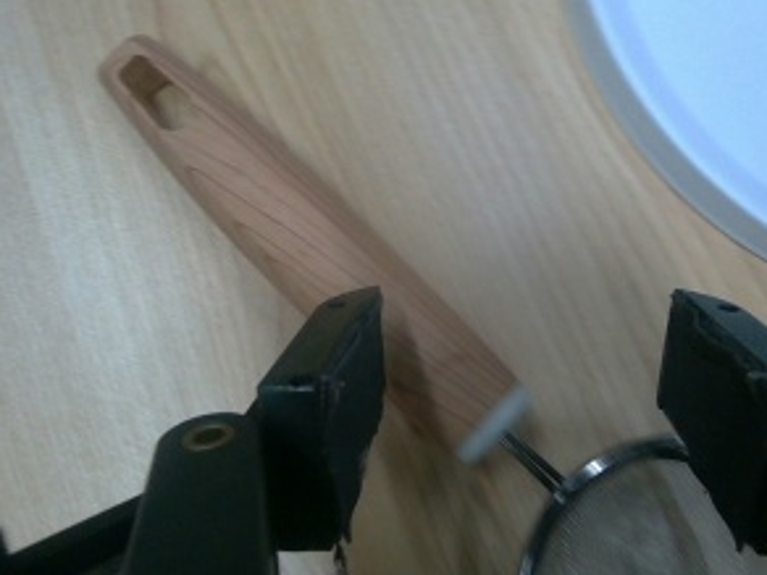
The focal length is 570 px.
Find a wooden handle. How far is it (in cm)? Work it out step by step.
Pixel: (313, 248)
Edges: (269, 279), (343, 205)
Span in the image = √((343 − 269)² + (279 − 205)²) = 105 px
True span ≈ 2.3 cm
Depth = focal length × true span ÷ span in the image = 570 × 2.3 ÷ 105 = 12.5 cm
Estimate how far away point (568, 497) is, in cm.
13.0
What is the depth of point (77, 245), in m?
0.13
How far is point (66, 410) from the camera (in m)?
0.12
